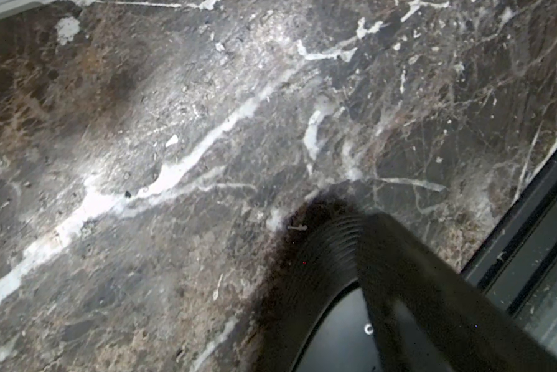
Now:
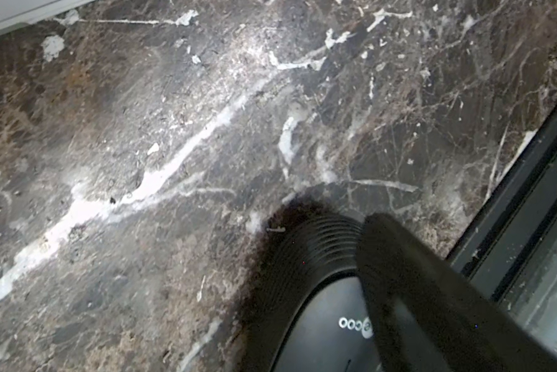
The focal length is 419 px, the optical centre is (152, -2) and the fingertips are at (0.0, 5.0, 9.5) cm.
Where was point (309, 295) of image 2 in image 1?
[336, 297]
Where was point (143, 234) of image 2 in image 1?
[159, 230]
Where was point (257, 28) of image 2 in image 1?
[285, 15]
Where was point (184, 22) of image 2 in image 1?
[208, 7]
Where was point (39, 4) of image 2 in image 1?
out of view
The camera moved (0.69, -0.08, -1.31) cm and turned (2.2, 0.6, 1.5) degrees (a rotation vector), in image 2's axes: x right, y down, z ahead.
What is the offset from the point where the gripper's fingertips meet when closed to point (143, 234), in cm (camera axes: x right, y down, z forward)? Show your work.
In image 1: (159, 230)
Lens distortion: small
Without the rotation = (159, 230) rotated by (-2.2, -0.6, -1.5) degrees = (161, 251)
Shift in x = 161 − 143 = 18 px
Pixels from centre = 161 − 152 = 9 px
Depth = (focal length × move right − pixels from centre × move ahead) / shift = (419 × 0.69 − 9 × (-1.31)) / 18 = (289.11 − (-11.79)) / 18 = 300.9 / 18 = 16.7 cm
Right of the camera ≈ -0.3 cm
Down from the camera ≈ 8.8 cm
From the fingertips = (right, down, depth) − fingertips = (-0.3, 8.8, 16.7) − (0.0, 5.0, 9.5) = (-0.3, 3.8, 7.2) cm
Would the fingertips close on that exact spot? no
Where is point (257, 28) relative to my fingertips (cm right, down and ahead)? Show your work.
In image 1: (285, 15)
Lens distortion: small
Without the rotation = (285, 15) rotated by (-2.2, -0.6, -1.5) degrees = (281, 28)
Shift in x = 281 − 257 = 24 px
Pixels from centre = 281 − 152 = 129 px
Depth = (focal length × move right − pixels from centre × move ahead) / shift = (419 × 0.69 − 129 × (-1.31)) / 24 = (289.11 − (-168.99)) / 24 = 458.1 / 24 = 19.1 cm
Right of the camera = (x − centre x) × depth / focal length = (257 − 152) × 19.1 / 419 = 4.8 cm
Down from the camera = (y − centre y) × depth / focal length = (28 − (-2)) × 19.1 / 419 = 1.4 cm
From the fingertips = (right, down, depth) − fingertips = (4.8, 1.4, 19.1) − (0.0, 5.0, 9.5) = (4.8, -3.6, 9.6) cm
Would the fingertips close on that exact spot? no
